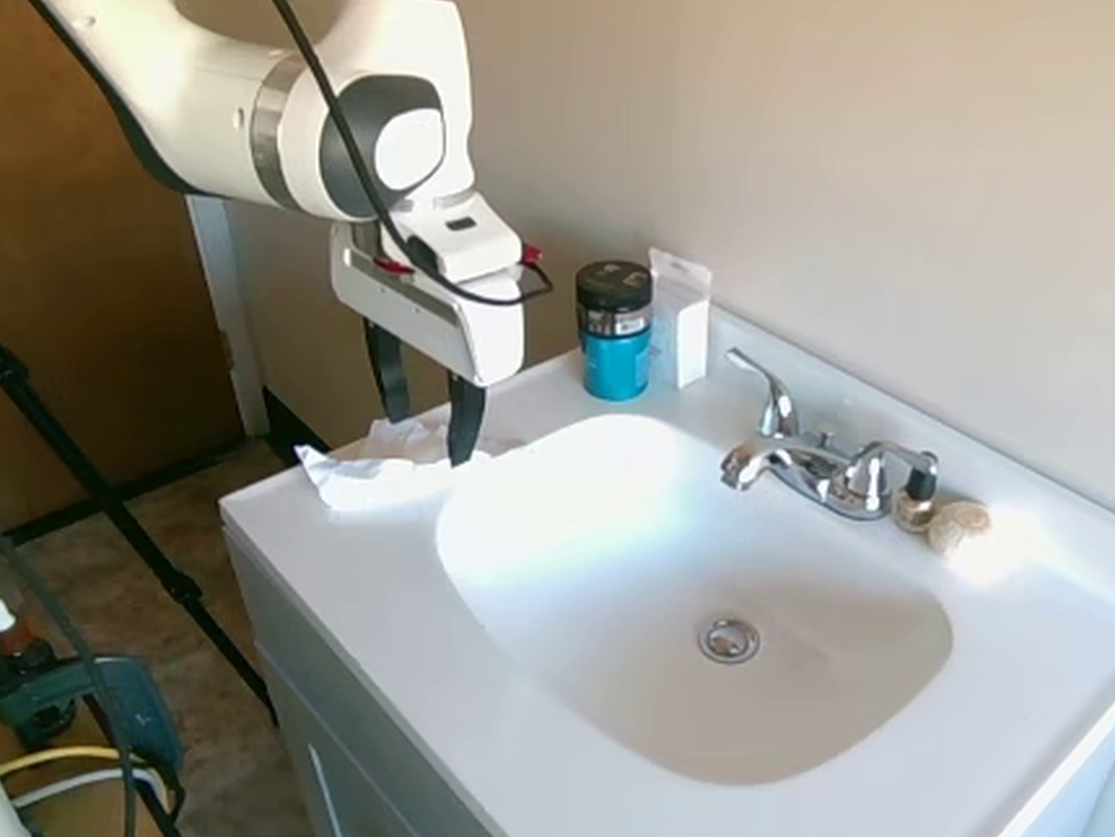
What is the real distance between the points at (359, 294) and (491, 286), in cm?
15.4
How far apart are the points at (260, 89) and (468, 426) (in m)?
0.289
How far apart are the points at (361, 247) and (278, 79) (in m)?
0.152
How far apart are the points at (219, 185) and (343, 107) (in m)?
0.104
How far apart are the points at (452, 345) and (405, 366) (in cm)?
12.7
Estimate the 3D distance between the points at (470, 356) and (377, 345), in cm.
14.6
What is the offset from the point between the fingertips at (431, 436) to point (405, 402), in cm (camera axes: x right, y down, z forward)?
-2.6, -2.8, 1.8
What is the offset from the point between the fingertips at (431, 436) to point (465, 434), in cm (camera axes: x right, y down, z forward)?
3.8, -0.3, -4.7
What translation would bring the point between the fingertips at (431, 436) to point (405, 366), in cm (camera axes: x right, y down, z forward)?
-2.2, -5.7, 0.2
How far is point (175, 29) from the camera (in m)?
0.592
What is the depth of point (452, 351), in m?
0.729
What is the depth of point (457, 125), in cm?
68.3
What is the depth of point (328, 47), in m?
0.602
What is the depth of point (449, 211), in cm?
70.4
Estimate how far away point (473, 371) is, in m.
0.718
